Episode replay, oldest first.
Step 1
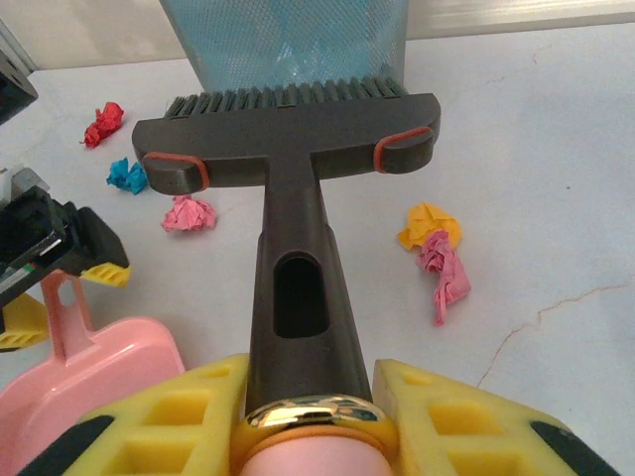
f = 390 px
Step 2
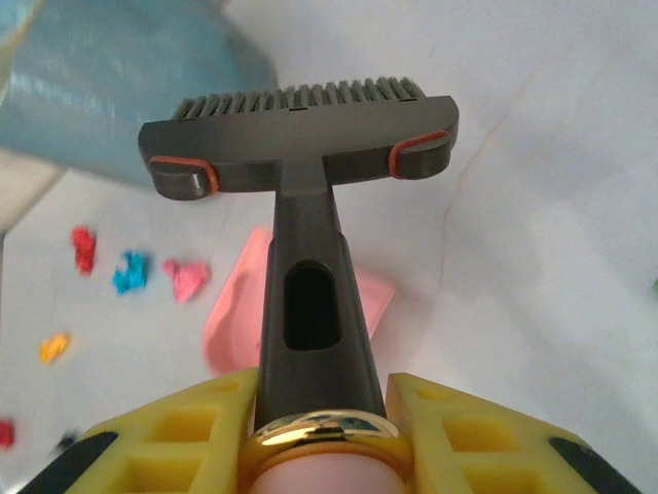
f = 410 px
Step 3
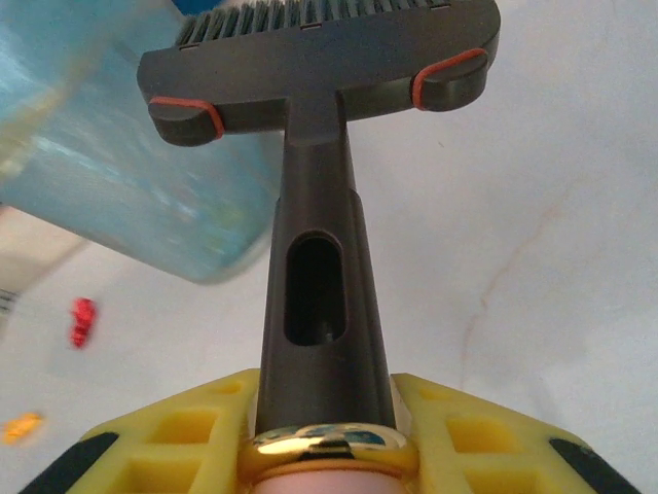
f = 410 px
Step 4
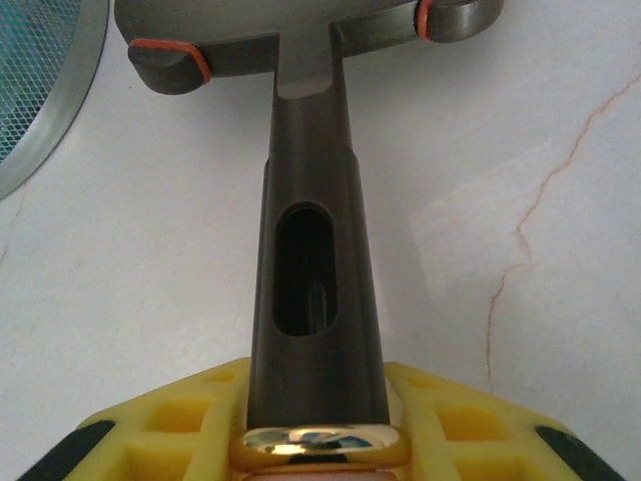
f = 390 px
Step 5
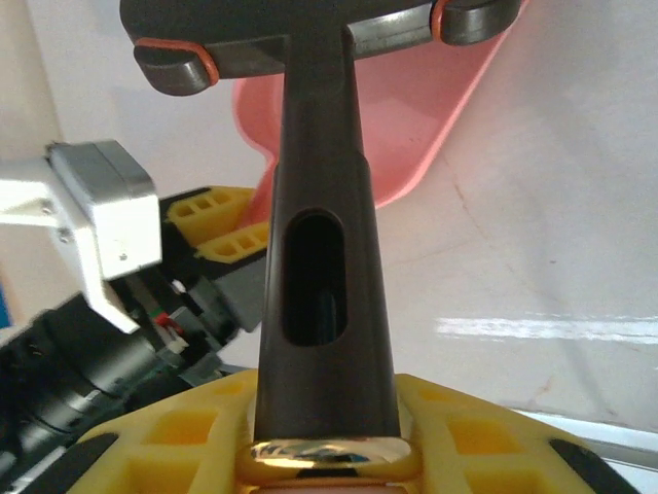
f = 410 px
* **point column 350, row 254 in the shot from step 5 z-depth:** 7.7 cm
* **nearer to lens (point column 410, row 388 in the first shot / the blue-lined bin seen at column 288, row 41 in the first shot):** Point column 410, row 388 in the first shot
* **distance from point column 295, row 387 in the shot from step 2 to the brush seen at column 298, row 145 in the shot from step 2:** 10.5 cm
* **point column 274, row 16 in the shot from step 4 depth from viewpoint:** 12.4 cm
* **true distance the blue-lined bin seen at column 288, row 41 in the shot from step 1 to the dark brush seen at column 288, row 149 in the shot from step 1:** 19.4 cm
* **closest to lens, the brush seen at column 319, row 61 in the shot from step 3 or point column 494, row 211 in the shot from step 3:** The brush seen at column 319, row 61 in the shot from step 3
